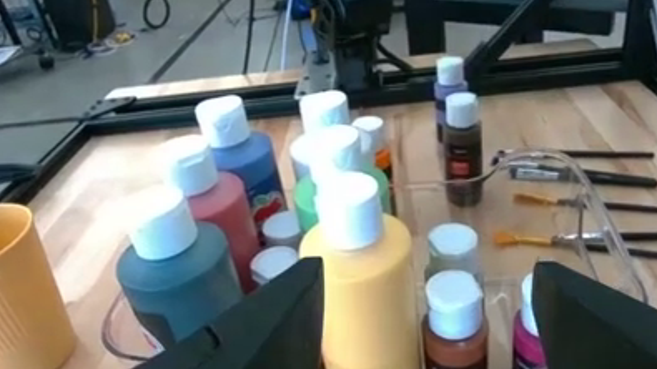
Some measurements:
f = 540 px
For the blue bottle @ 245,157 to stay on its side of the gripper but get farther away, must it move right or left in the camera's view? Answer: left
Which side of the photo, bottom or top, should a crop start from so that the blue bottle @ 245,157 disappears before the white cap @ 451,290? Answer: top
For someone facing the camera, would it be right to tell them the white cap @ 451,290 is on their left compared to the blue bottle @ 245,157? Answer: yes
